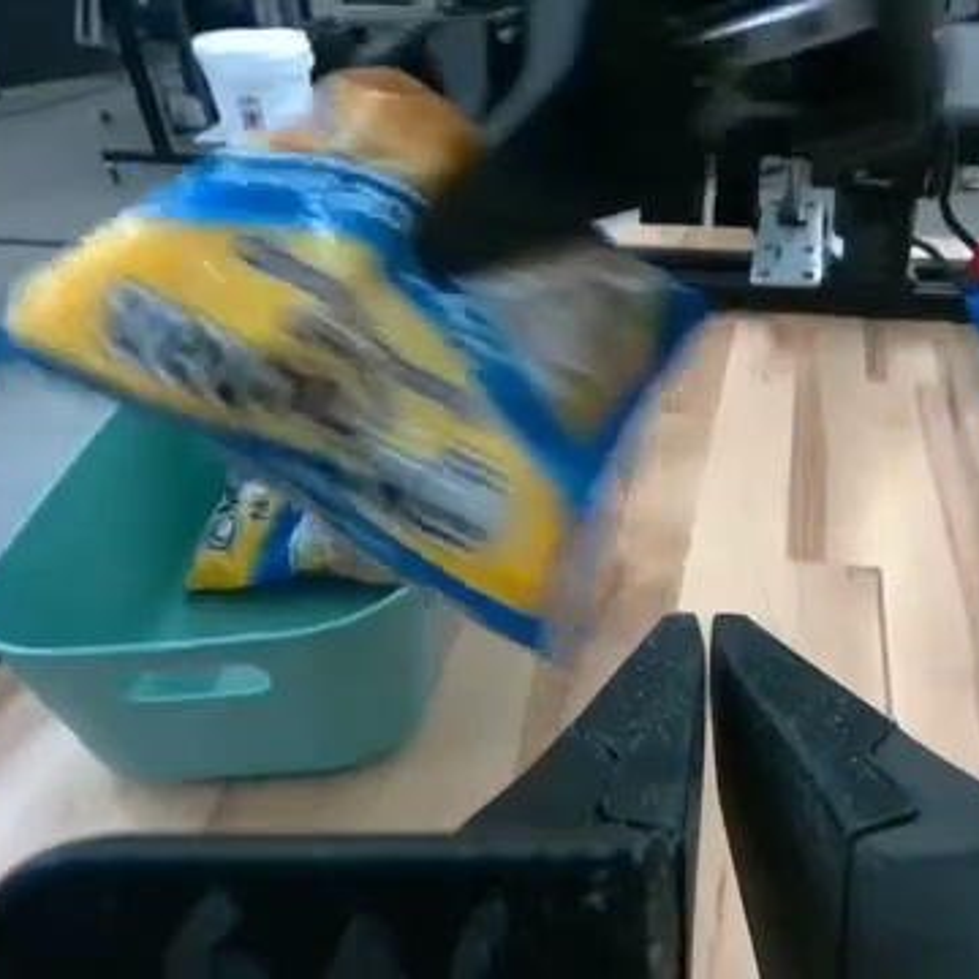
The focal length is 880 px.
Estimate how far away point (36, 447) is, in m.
2.21
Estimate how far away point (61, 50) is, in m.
4.86
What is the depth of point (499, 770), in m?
0.31
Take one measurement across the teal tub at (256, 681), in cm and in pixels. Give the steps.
Real size ≈ 15.3 cm
Opposite edges: (31, 518), (379, 754)
Size in the image = √((379 - 31)² + (754 - 518)²) = 420 px
